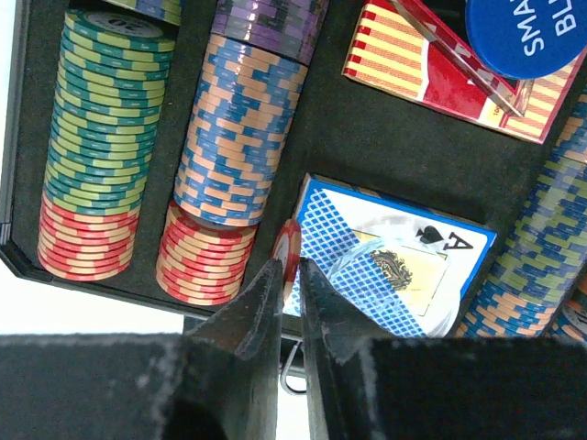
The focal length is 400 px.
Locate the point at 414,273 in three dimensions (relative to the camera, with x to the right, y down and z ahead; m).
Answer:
(0.054, 0.024, 0.177)

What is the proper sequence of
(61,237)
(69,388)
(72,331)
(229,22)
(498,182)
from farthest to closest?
(72,331)
(498,182)
(61,237)
(229,22)
(69,388)

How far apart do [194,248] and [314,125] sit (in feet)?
0.232

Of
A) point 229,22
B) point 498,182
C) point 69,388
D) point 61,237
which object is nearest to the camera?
point 69,388

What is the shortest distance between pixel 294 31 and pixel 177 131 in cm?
6.1

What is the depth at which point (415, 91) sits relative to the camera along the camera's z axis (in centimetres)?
15.4

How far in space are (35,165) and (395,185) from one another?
15.2 centimetres

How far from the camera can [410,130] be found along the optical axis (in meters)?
0.167

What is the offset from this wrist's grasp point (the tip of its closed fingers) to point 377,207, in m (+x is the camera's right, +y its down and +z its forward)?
(0.037, -0.023, 0.019)

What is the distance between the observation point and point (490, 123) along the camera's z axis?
160mm

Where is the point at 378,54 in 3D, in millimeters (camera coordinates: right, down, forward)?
(32, -62, 148)

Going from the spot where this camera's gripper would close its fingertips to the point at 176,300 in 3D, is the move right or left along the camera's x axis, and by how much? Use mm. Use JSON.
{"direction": "left", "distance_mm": 55}

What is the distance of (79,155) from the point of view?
0.476 ft

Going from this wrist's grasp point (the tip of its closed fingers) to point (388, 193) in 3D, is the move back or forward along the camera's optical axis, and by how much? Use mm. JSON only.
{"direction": "forward", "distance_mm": 27}

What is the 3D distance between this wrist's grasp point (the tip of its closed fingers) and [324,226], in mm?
29

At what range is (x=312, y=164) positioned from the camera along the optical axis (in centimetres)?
16.9

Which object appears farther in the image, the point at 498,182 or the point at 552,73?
the point at 498,182

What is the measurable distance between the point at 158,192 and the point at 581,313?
0.720 ft

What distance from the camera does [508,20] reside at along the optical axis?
0.443 ft

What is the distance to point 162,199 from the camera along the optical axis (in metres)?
0.170

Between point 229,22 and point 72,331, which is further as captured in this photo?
point 72,331

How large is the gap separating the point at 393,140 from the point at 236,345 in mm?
124

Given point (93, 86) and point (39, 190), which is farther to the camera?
point (39, 190)

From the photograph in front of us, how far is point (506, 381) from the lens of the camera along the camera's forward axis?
32 millimetres

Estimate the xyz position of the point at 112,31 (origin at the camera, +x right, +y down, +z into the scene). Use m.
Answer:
(-0.062, -0.065, 0.134)

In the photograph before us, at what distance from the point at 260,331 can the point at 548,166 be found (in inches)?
6.34

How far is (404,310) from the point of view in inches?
7.20
